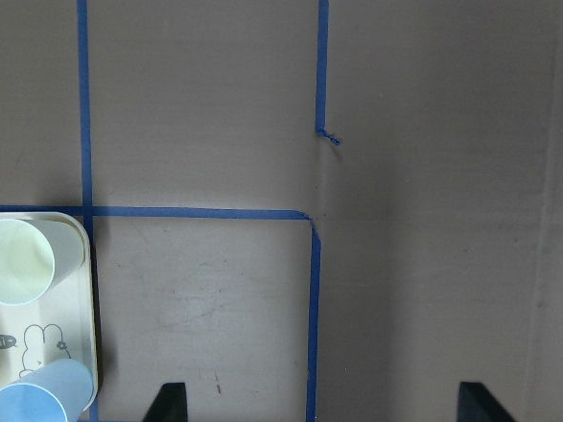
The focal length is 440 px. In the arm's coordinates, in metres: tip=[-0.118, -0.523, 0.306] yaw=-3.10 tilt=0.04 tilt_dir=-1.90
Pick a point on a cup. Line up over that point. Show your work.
Cup: at (28, 254)
Spot straight below the gripper: (301, 264)
Offset right in the image ≈ -0.291 m
Offset up in the image ≈ 0.016 m
Image right, in the arm's axes = (cos(yaw), sin(yaw)) = (cos(-3.10), sin(-3.10)) = (-0.999, -0.042)
Image up, in the arm's axes = (-sin(yaw), cos(yaw)) = (0.042, -0.999)
Move = offset right * image right + offset up * image up = -0.291 * (-0.999, -0.042) + 0.016 * (0.042, -0.999) = (0.291, -0.004) m
Target = tip + move = (-0.118, -0.523) + (0.291, -0.004) = (0.173, -0.527) m
Distance to move = sqrt(0.291^2 + (-0.004)^2) = 0.291 m
Lined up before the move (within 0.02 m)? 0.291 >= 0.02, so no
